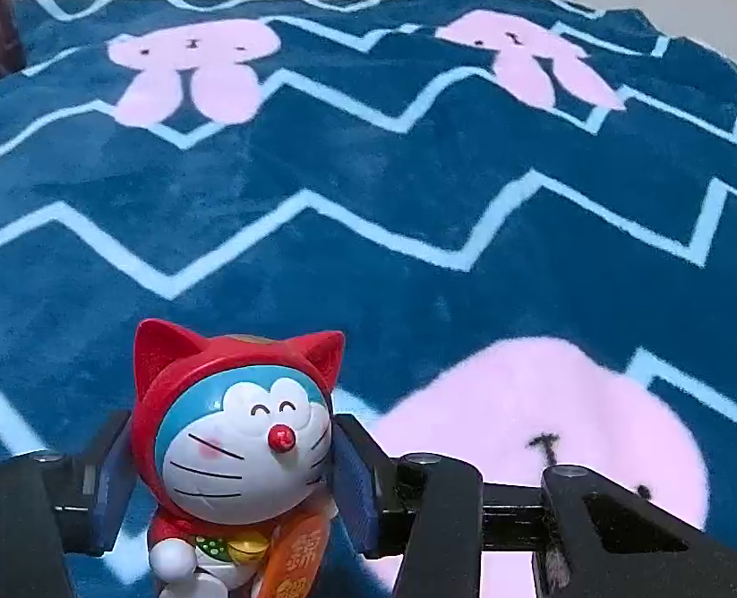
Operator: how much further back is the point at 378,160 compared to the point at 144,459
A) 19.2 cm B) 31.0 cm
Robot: B) 31.0 cm
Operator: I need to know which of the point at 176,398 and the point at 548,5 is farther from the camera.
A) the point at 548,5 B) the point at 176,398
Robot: A) the point at 548,5
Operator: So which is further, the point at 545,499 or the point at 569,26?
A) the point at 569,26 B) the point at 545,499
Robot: A) the point at 569,26
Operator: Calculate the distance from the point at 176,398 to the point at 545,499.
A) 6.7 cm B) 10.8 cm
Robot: A) 6.7 cm
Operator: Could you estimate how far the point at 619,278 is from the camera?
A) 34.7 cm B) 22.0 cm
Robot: A) 34.7 cm
